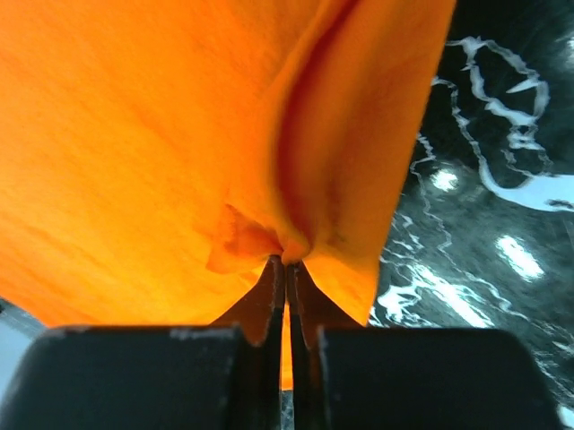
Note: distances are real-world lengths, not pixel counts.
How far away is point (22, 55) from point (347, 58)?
130 millimetres

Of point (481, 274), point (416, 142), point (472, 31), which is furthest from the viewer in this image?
point (481, 274)

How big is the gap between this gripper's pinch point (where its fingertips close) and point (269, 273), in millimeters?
29

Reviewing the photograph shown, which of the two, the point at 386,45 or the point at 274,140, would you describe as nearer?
the point at 386,45

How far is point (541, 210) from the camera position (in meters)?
0.10

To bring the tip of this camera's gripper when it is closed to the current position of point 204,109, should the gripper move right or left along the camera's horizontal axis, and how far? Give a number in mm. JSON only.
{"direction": "left", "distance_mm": 28}

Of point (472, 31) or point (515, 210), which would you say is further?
point (515, 210)

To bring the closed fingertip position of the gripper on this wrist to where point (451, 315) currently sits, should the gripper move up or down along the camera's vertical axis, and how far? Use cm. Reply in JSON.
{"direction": "down", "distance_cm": 2.3}

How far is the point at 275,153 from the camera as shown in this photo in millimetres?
117

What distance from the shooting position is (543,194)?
9.8 centimetres

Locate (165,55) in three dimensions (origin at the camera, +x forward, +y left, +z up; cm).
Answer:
(11.1, 4.0, 5.2)

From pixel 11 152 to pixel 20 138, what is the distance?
0.02 metres

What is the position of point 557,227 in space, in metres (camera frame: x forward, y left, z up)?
(0.104, -0.080, -0.002)

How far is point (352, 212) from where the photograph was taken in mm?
128

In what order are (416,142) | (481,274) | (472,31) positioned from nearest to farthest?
(472,31) → (416,142) → (481,274)

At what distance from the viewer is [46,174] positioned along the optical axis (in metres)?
0.20

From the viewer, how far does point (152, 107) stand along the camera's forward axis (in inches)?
5.10

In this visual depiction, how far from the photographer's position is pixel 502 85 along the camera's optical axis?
0.273ft

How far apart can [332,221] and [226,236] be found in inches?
2.11

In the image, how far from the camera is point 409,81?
9.0cm

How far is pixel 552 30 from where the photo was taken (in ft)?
0.24

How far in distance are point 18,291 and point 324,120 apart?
483mm

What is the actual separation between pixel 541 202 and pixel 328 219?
0.07 meters

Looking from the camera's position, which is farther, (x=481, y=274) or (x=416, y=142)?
(x=481, y=274)

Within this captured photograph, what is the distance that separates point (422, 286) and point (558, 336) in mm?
54

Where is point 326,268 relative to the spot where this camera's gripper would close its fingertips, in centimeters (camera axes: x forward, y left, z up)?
(0.3, -1.7, -0.2)

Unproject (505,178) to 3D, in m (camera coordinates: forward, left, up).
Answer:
(0.099, -0.061, 0.011)
